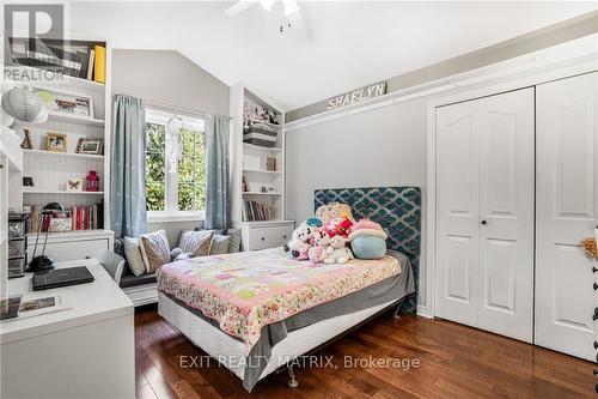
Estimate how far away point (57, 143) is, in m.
2.785
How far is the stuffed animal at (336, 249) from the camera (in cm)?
259.8
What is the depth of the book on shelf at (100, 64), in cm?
288.7
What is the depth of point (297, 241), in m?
2.787
